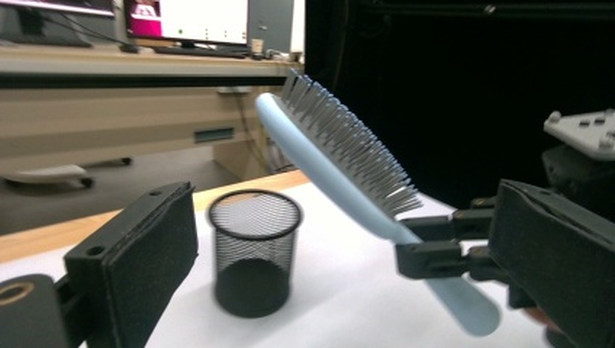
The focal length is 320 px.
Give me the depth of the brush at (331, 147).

0.175 m.

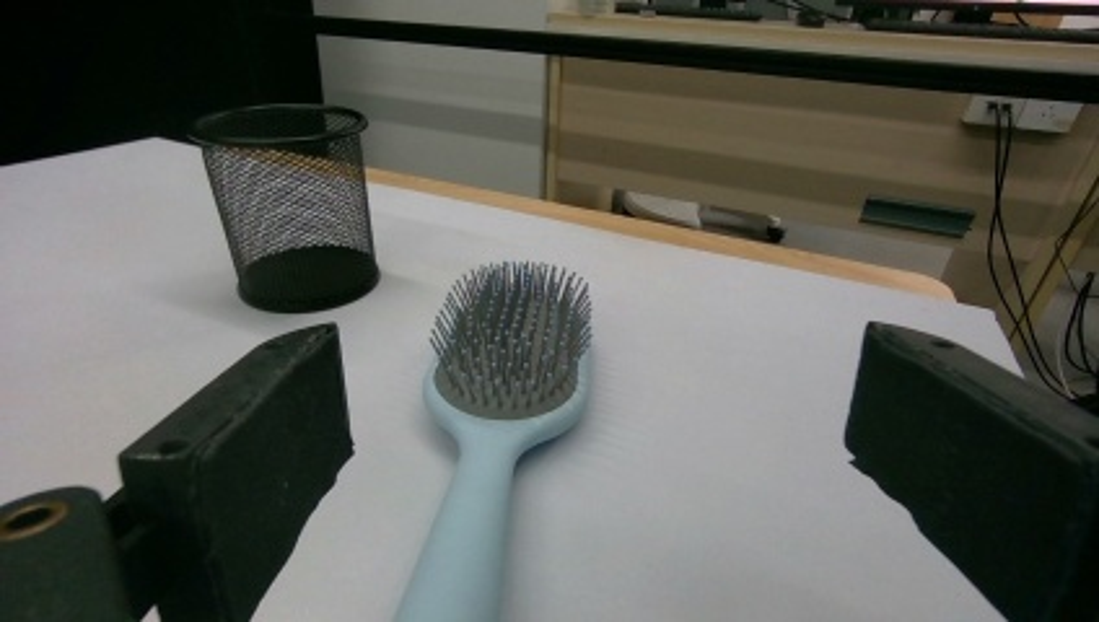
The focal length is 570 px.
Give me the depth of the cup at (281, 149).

0.272 m.

